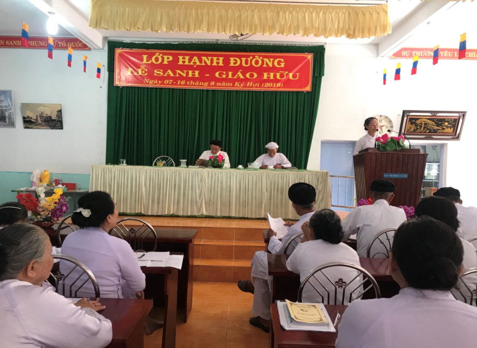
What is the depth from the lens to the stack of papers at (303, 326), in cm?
133.2
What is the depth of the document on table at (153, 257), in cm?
221.7
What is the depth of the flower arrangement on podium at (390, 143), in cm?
420.7
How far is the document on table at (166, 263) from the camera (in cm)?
208.8
